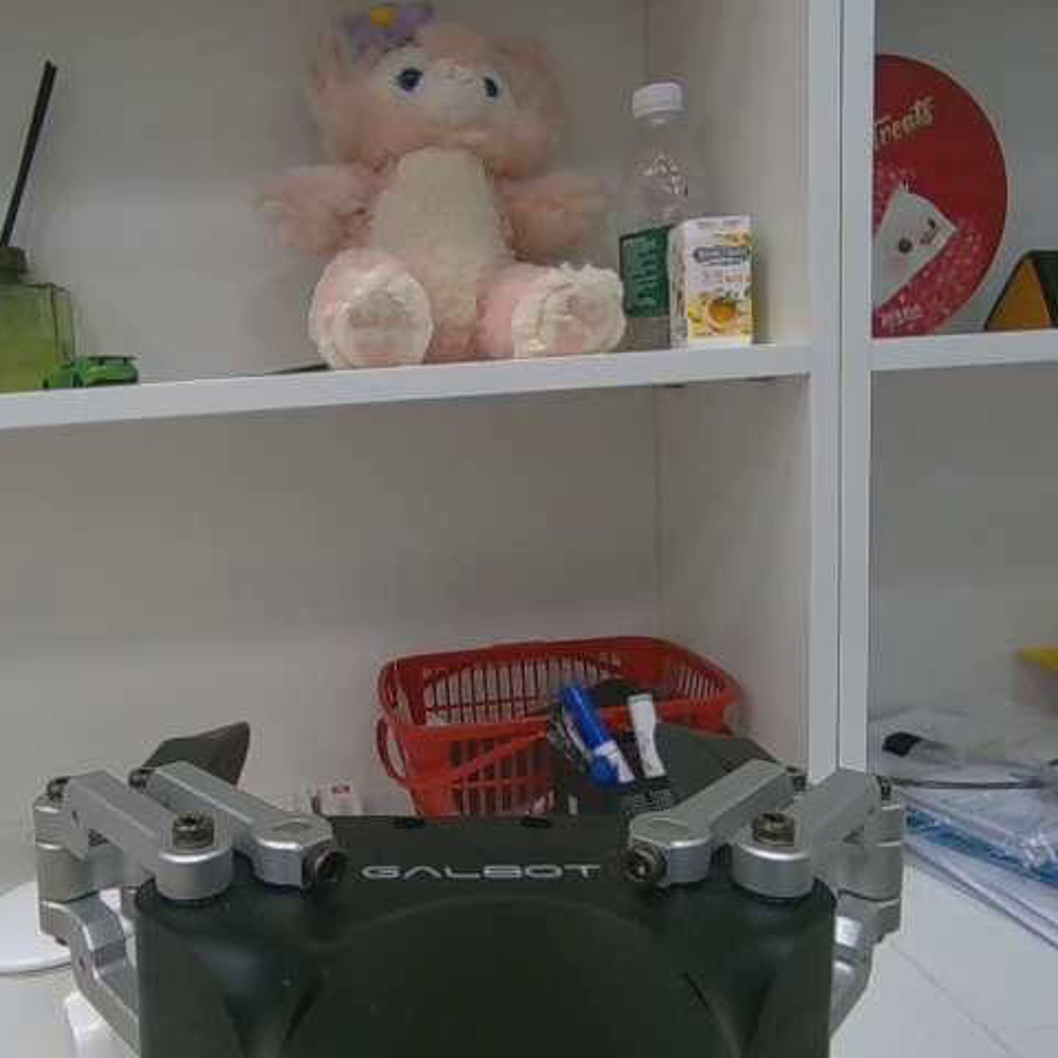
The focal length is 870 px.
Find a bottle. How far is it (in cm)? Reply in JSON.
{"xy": [662, 181], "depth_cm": 57.1}
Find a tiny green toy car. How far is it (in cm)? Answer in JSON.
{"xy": [80, 373], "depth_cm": 53.1}
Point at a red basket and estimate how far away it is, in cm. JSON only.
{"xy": [472, 765], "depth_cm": 56.7}
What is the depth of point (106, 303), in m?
0.680
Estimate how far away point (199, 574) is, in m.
0.717
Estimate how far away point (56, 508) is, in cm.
69.8
